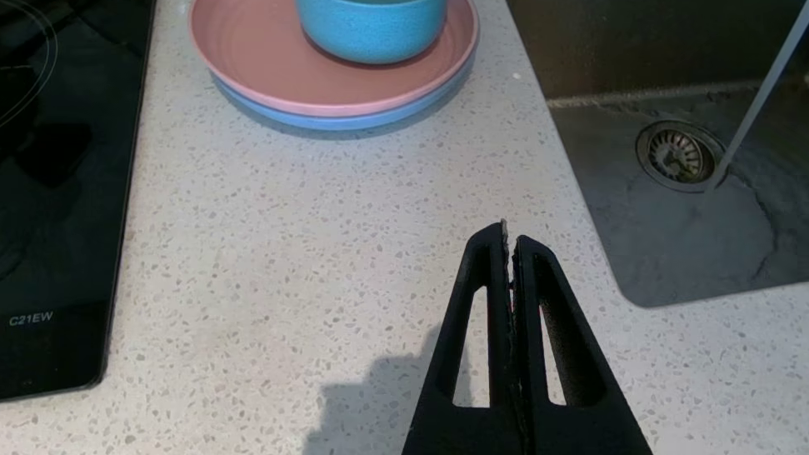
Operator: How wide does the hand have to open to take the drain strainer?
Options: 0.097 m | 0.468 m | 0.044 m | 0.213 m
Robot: 0.097 m
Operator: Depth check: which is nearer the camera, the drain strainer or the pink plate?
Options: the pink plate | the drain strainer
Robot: the pink plate
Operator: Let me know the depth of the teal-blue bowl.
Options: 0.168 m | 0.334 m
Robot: 0.334 m
